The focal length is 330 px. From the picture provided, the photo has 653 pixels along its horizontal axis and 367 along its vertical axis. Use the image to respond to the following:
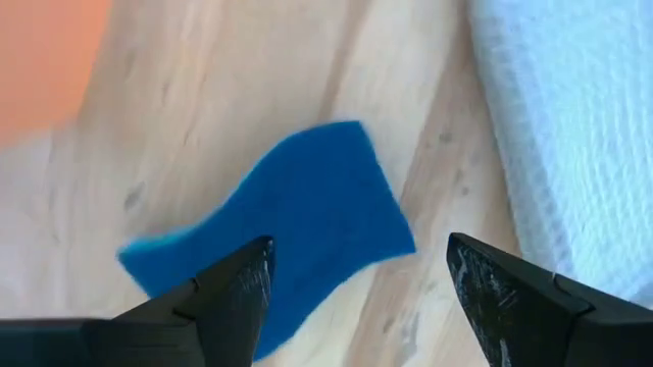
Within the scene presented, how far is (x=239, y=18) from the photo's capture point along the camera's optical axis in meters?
0.129

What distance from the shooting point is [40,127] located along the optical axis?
12.6 centimetres

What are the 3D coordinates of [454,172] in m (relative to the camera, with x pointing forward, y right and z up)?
(0.160, 0.061, 0.007)

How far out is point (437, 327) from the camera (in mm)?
180

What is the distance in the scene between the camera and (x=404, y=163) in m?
0.155

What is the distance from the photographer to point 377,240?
0.150 meters

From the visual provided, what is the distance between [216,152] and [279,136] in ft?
0.089

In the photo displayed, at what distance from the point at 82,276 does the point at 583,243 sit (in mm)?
222

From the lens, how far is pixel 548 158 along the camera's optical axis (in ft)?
0.452

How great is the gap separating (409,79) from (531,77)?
48mm

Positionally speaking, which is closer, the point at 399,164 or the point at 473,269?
the point at 473,269

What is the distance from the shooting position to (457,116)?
0.503ft

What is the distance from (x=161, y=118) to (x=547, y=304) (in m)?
0.140

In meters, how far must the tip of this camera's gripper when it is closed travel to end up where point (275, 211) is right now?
0.043

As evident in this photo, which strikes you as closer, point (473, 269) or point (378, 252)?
point (473, 269)

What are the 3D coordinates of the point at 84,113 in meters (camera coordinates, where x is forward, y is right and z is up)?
(0.128, -0.096, 0.029)

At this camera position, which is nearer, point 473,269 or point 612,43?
point 473,269

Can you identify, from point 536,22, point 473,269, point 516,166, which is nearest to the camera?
point 473,269

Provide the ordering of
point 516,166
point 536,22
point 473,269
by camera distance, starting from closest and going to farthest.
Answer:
point 473,269
point 536,22
point 516,166

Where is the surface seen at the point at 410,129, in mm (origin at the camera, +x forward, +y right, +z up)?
(151, 37, 26)

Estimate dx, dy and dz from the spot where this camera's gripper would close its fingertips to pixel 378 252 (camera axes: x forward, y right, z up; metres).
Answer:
(0.044, 0.013, -0.011)

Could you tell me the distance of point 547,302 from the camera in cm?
6.4

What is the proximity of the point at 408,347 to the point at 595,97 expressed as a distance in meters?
0.149

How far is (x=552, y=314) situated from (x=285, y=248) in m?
0.099

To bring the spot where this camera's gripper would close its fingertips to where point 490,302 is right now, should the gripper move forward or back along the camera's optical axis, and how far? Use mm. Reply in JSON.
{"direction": "back", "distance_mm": 26}

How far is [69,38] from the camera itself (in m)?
0.121

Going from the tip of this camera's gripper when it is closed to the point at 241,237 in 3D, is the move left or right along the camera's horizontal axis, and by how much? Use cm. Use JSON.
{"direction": "left", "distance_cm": 4.7}
